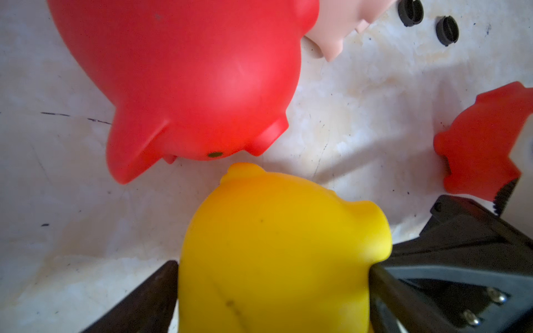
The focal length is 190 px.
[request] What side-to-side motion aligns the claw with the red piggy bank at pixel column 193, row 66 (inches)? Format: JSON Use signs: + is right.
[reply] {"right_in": -1.0}
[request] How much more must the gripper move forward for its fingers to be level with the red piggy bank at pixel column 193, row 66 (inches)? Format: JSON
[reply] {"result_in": 0.3}
